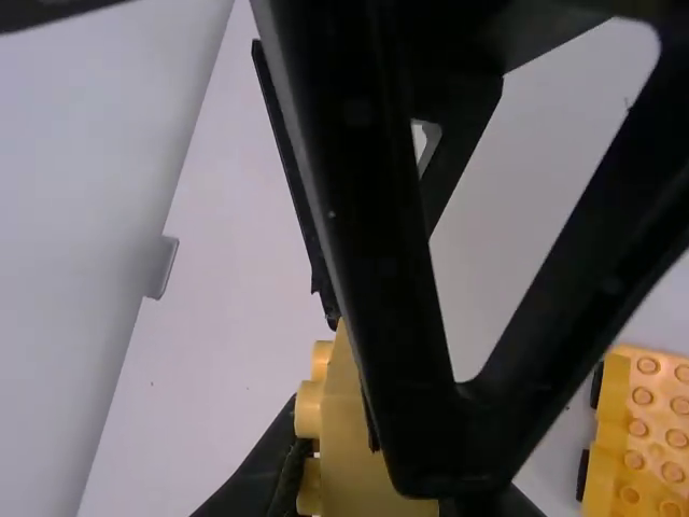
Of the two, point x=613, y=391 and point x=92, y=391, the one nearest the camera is point x=613, y=391.
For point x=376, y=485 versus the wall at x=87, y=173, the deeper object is the wall at x=87, y=173.
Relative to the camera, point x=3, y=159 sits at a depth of 337 millimetres.
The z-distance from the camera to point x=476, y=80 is 101 millimetres.
